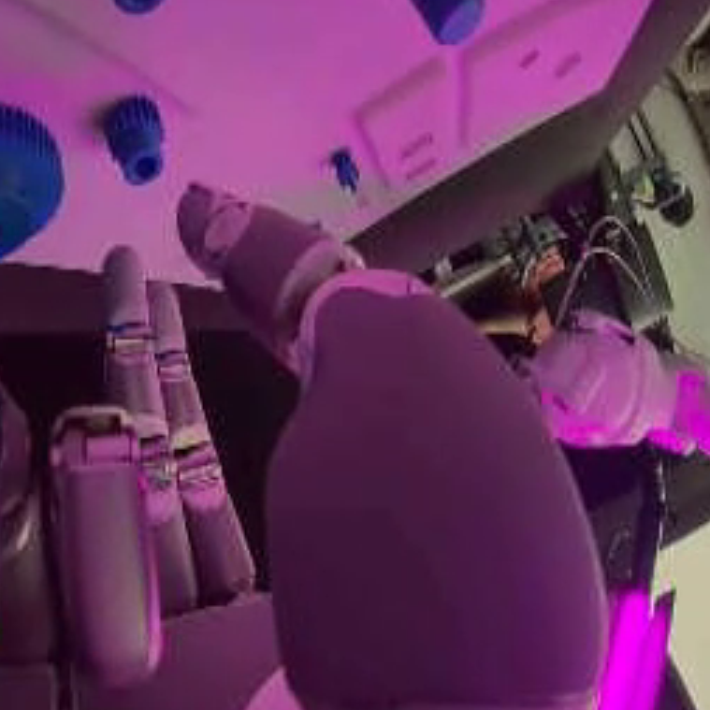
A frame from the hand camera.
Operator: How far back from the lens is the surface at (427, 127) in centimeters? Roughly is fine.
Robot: about 23 cm
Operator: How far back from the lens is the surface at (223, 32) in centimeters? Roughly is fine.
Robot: about 11 cm
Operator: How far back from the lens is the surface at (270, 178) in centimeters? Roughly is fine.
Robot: about 21 cm
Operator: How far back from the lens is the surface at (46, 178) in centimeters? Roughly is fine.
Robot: about 10 cm
